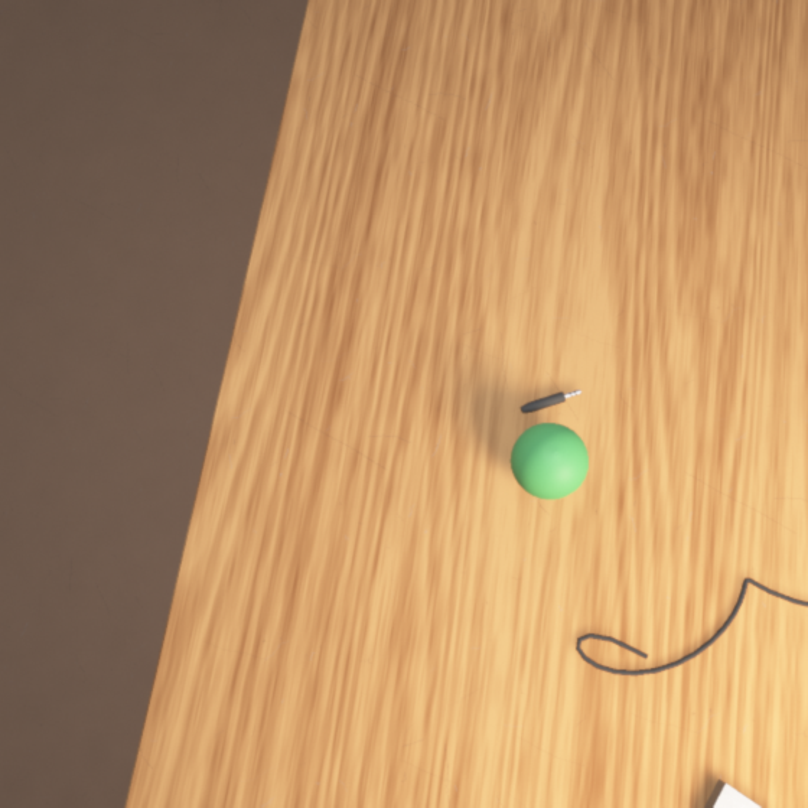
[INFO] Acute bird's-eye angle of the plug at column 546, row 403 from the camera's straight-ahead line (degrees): 74 degrees
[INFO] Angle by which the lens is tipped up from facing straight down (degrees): 15 degrees
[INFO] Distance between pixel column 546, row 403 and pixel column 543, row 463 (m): 0.074 m
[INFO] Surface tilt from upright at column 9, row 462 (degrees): 90 degrees
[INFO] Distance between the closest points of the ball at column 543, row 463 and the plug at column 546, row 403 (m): 0.021 m
